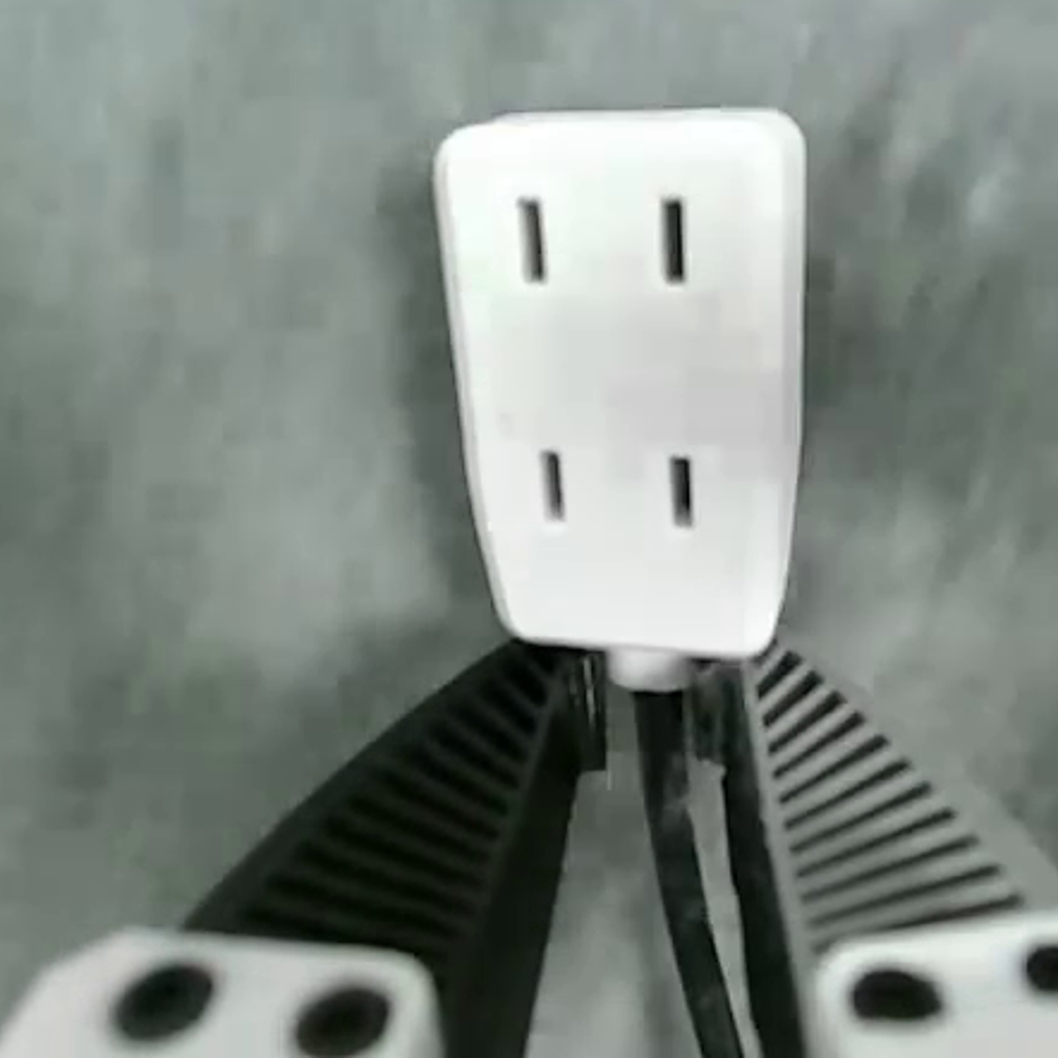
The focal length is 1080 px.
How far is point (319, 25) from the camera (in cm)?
10.3
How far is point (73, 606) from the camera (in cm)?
13.1
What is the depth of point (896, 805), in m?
0.09
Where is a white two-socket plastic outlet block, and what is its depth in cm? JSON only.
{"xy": [621, 245], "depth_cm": 9.4}
